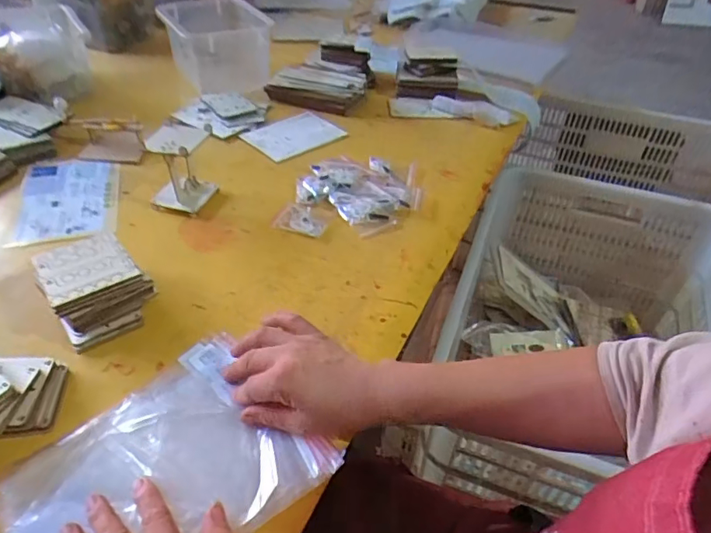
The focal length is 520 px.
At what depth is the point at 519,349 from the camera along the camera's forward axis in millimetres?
934

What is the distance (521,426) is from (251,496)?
0.736 ft

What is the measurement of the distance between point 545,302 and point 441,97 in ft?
1.44

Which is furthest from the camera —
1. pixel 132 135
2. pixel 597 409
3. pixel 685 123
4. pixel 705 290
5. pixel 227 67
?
pixel 685 123

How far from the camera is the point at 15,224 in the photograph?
27.71 inches

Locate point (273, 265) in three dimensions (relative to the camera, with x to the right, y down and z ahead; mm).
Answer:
(-102, -1, 639)

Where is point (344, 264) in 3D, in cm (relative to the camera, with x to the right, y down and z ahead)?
(-1.4, -0.2, 63.9)

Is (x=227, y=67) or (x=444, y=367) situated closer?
(x=444, y=367)

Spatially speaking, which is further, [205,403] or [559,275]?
[559,275]

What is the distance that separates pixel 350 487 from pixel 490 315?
0.52 metres

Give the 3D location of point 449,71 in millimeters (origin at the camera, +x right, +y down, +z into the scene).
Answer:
(186, -388, 1037)

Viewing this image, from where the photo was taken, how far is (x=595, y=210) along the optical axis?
103.2 cm

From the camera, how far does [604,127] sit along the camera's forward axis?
1367mm

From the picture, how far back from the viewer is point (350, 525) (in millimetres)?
576

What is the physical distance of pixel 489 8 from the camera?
4.795ft

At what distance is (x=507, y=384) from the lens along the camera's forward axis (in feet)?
1.38

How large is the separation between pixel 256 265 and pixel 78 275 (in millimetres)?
197

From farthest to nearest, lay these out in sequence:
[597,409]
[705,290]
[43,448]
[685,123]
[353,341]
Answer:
[685,123] → [705,290] → [353,341] → [43,448] → [597,409]

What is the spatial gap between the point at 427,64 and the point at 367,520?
0.81 m

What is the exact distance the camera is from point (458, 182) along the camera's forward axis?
2.673ft

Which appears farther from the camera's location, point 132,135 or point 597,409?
point 132,135

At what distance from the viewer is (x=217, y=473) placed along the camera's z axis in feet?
1.42

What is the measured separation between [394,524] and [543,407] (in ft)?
0.87
